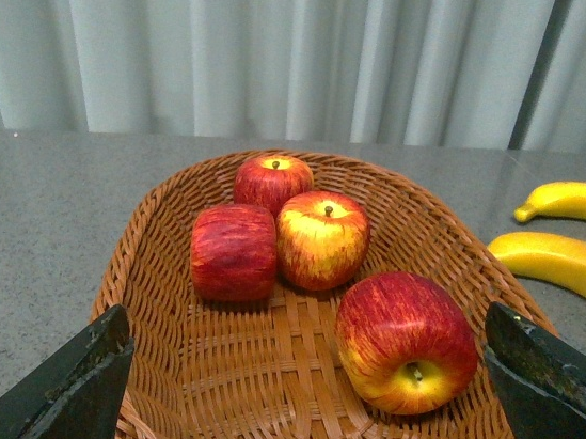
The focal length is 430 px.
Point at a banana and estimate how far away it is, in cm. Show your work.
Location: (568, 262)
Endpoints: (543, 280), (560, 235)
Size in the image = sqrt((560 - 543)**2 + (280 - 235)**2) = 48 px
True size ~ 4.1 cm
Distance from the camera = focal length * true size / size in the image = 430 * 4.1 / 48 = 36.7 cm
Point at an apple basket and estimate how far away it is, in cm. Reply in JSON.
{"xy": [236, 385], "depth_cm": 24.7}
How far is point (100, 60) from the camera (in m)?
0.606
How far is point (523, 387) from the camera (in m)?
0.086
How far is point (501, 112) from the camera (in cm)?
62.3
